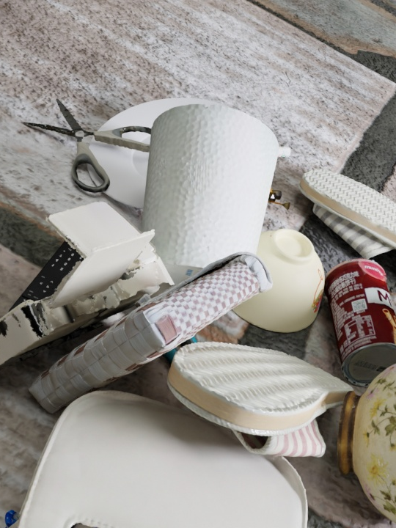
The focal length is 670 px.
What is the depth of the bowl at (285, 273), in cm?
71.9
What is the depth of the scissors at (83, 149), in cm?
78.6
